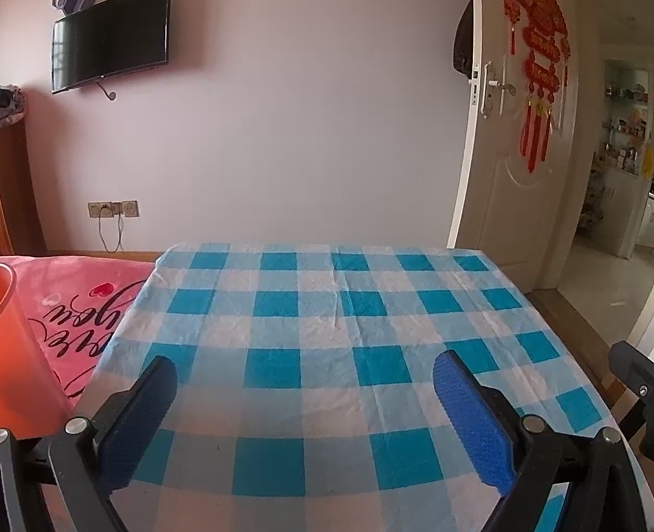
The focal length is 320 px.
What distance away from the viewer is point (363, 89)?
1.29 meters

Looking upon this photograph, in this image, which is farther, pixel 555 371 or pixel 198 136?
pixel 198 136

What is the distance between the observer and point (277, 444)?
0.24m

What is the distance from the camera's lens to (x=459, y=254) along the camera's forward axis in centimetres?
58.2

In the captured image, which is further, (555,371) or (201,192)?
(201,192)

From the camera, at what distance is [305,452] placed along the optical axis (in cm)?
23.7

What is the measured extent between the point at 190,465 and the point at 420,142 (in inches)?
60.68

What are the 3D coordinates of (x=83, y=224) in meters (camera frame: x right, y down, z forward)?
(-1.432, -0.253, 1.492)

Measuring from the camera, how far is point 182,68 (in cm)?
117.5

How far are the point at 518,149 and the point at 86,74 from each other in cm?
202.0

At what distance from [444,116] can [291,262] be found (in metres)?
1.28

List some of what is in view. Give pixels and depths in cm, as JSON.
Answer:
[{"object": "checked tablecloth", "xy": [341, 344], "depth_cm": 35.8}]

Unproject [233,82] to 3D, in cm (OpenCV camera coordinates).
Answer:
(-40.7, -83.3, 123.9)

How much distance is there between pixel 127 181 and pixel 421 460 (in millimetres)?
1741

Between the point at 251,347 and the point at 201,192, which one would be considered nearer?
the point at 251,347

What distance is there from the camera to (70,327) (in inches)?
17.90

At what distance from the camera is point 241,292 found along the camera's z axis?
43.1 centimetres

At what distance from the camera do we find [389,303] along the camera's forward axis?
0.43 meters
